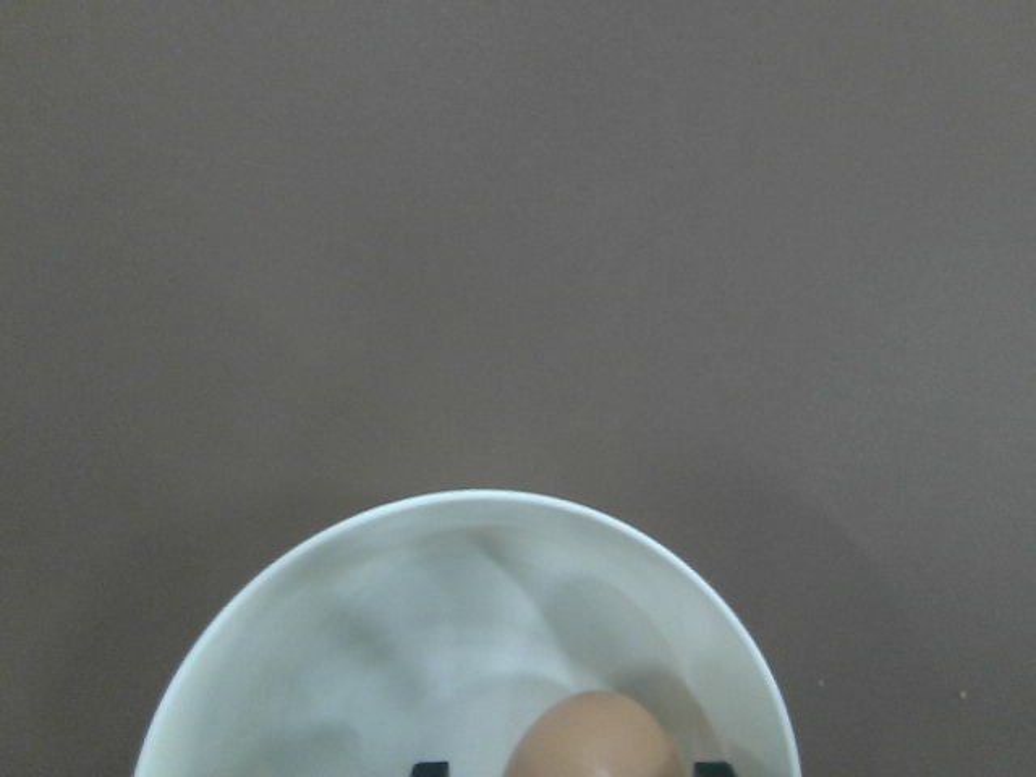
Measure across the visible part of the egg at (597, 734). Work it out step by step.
True size ≈ 3.1 cm
Opposite edges: (525, 734), (667, 734)
Apparent size = 667 - 525 = 142 px
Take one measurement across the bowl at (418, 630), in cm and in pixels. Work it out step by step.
True size ≈ 10.1 cm
Opposite edges: (203, 633), (747, 633)
Apparent size = 747 - 203 = 544 px
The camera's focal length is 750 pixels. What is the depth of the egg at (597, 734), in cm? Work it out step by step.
Depth = focal length · true size / apparent size = 750 · 3.1 / 142 = 16.4 cm
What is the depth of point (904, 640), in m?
0.193
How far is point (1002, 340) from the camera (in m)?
0.204
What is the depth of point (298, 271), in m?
0.181
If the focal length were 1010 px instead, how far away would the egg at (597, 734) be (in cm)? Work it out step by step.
Depth = focal length · true size / apparent size = 1010 · 3.1 / 142 = 22.0 cm
